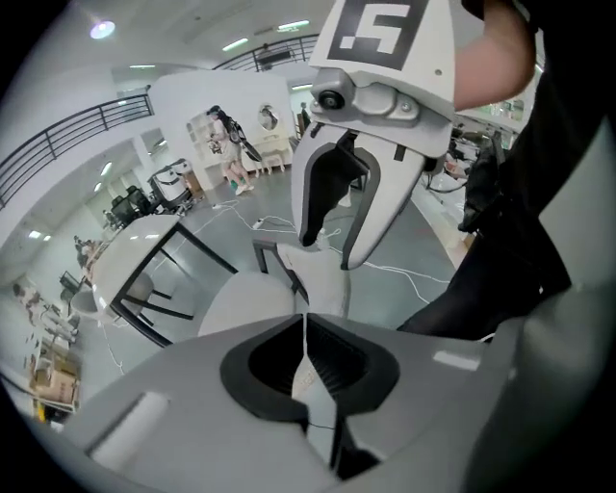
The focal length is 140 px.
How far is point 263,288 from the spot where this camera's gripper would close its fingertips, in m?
0.582

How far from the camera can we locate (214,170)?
3.317 meters

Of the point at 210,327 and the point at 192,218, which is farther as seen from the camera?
the point at 192,218

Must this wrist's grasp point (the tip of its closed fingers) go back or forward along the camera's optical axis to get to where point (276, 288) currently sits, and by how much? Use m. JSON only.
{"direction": "forward", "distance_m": 0.526}

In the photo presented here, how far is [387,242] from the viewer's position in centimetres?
126.8

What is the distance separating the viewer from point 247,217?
201.0 cm

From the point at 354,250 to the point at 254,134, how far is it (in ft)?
13.083

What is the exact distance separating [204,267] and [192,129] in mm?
3697

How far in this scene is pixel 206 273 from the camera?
1379mm

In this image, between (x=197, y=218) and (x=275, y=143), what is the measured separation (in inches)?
89.54

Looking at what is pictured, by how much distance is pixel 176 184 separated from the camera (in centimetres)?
287.2

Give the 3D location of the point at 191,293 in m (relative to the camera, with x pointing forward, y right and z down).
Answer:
(1.221, -1.137, 0.499)

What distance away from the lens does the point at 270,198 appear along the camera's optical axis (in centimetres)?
229.6

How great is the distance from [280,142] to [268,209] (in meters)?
1.891

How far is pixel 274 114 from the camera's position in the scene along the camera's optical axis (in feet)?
8.428

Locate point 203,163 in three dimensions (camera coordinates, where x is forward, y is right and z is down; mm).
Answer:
(3113, -2637, -2179)

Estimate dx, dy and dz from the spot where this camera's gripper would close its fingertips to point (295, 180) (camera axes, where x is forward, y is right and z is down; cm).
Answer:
(0.8, -1.3, -10.8)

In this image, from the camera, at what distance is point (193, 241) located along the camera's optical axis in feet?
2.392

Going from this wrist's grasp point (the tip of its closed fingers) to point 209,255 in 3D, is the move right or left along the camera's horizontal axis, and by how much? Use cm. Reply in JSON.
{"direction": "left", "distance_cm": 61.1}

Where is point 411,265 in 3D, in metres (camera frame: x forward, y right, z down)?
(1.045, 0.924, 0.176)

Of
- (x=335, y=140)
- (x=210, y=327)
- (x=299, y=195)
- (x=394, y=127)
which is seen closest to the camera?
(x=394, y=127)

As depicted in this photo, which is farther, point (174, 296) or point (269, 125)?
point (269, 125)

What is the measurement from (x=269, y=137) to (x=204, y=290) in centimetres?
345.1

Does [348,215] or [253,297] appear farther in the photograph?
[348,215]

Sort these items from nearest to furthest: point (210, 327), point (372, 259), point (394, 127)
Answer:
point (394, 127) < point (210, 327) < point (372, 259)

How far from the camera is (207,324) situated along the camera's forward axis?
525 mm

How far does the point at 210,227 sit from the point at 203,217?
0.542 meters
